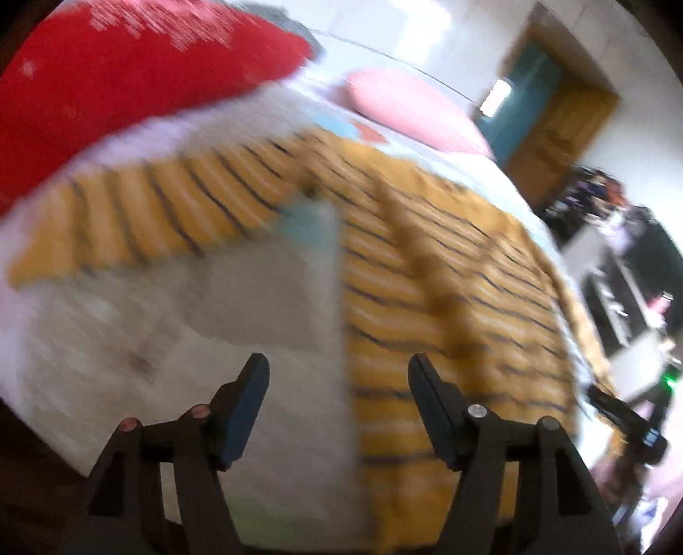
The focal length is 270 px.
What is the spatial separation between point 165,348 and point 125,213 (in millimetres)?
125

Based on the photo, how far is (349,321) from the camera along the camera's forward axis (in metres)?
0.191

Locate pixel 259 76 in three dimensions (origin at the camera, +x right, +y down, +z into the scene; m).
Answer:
(-0.154, -0.387, 0.385)

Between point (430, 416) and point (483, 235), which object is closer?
point (430, 416)

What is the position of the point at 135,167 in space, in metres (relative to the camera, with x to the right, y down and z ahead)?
(-0.198, -0.109, 0.184)

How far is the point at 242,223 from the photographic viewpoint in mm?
201

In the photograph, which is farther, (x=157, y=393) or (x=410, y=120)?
(x=410, y=120)

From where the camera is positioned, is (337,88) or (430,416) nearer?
(430,416)

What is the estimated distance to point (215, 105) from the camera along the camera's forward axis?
0.346 m

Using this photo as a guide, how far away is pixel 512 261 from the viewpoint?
1.205ft

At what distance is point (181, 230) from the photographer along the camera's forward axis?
175 millimetres

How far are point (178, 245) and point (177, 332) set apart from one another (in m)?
0.069

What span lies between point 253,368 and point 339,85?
107.2 cm

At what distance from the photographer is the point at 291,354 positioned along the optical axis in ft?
0.523

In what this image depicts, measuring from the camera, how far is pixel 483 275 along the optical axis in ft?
0.959

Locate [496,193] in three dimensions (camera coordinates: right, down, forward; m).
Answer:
(0.438, -0.240, 0.635)

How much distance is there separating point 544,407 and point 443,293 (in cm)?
17.8

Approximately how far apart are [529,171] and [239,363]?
10.794ft

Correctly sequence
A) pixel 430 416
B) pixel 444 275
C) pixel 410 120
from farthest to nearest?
pixel 410 120 > pixel 444 275 > pixel 430 416

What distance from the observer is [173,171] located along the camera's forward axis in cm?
20.6

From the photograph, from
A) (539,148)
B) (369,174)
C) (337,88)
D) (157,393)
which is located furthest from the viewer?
(539,148)

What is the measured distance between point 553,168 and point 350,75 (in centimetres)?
270.2

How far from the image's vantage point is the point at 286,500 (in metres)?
0.103
